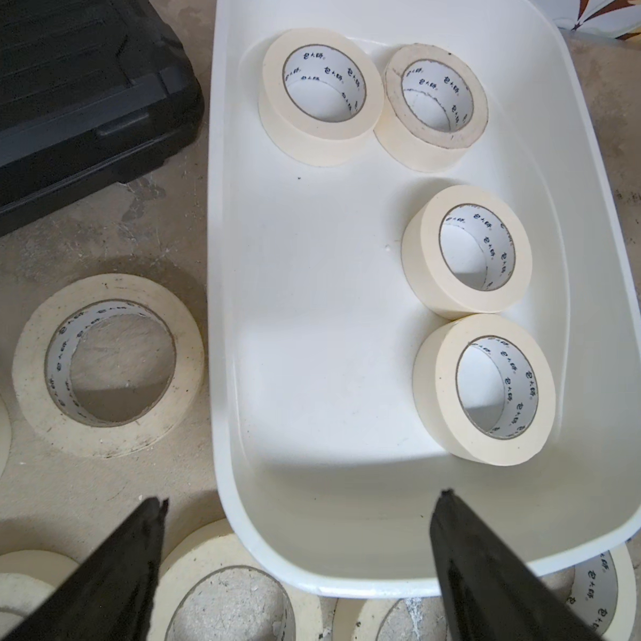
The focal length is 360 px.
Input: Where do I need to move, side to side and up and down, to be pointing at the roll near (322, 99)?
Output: right 17 millimetres, up 106 millimetres
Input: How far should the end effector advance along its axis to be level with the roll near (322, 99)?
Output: 359 millimetres
